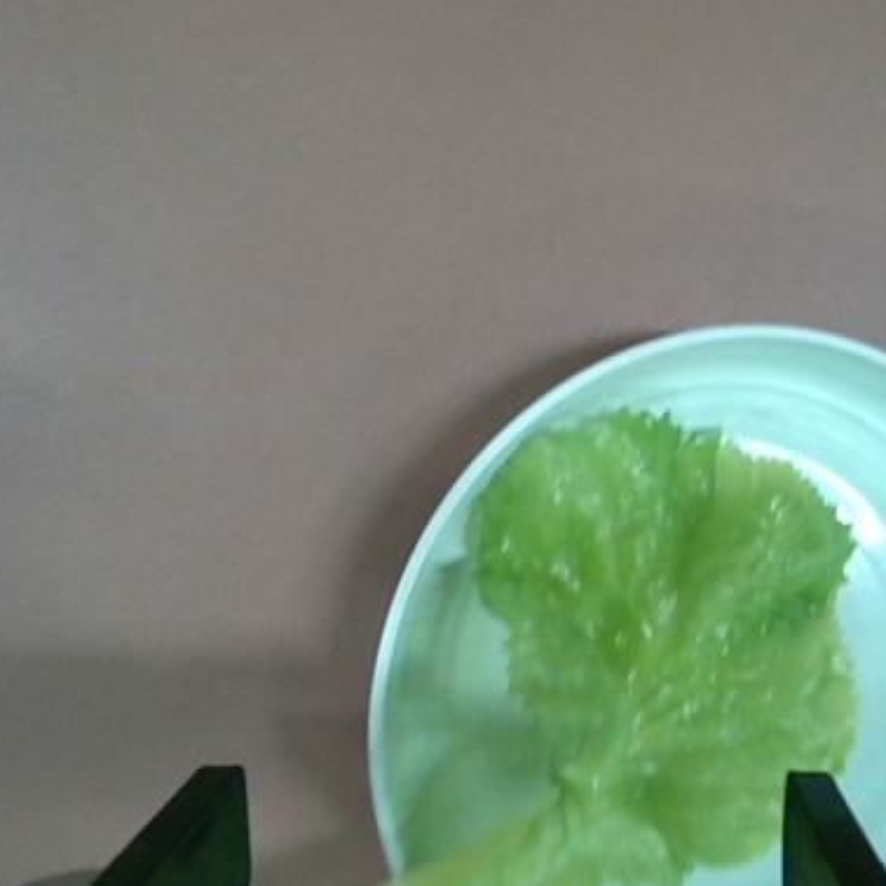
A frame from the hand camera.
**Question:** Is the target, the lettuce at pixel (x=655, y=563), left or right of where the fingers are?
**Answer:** Right

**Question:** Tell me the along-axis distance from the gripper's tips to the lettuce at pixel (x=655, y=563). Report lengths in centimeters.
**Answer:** 7.2 cm

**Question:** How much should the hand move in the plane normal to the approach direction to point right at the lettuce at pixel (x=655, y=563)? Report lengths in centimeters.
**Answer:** Right 3.1 cm / up 3.4 cm

